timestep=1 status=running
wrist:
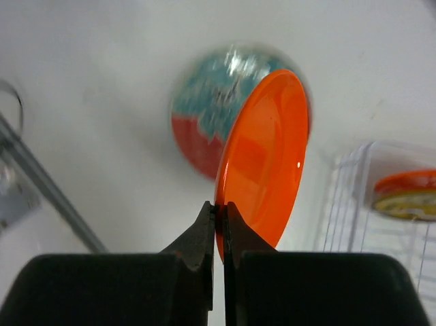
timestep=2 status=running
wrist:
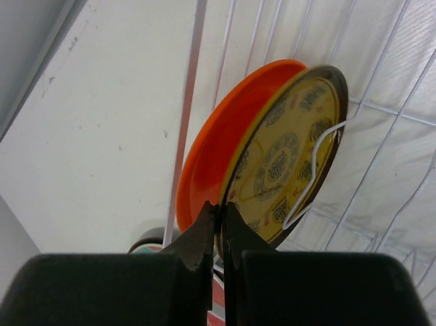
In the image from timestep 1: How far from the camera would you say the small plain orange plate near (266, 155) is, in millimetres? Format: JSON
{"answer_mm": 202}
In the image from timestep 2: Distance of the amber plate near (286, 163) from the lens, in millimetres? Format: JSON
{"answer_mm": 198}
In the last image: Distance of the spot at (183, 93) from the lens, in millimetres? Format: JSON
{"answer_mm": 294}
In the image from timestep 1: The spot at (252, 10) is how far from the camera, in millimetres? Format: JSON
{"answer_mm": 442}
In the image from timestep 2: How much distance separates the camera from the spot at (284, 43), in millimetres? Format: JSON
{"answer_mm": 231}
